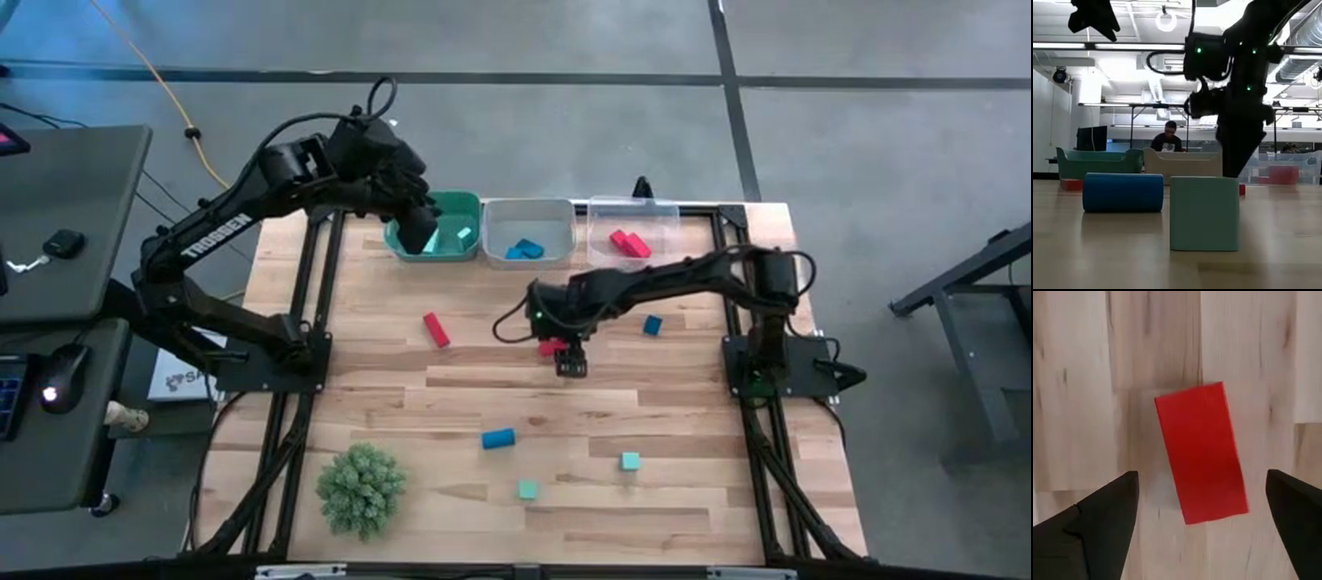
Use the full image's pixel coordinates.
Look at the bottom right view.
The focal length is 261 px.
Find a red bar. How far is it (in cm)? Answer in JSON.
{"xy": [1201, 452], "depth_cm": 11.2}
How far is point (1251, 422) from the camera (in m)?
0.12
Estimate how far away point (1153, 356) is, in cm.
12.2
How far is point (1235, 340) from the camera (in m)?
0.12
